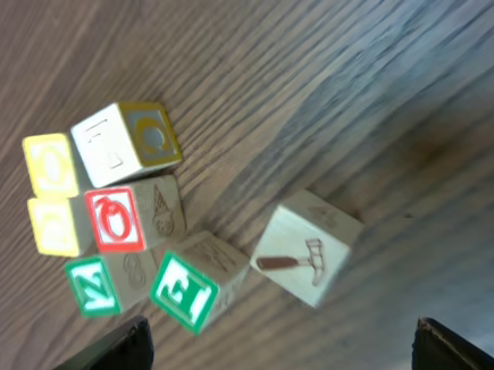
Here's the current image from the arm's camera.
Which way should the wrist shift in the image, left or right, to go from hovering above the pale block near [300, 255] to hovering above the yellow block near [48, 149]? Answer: Left.
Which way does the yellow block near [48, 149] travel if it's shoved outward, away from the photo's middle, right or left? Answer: Left.
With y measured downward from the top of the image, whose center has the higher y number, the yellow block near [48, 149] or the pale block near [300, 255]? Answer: The pale block.
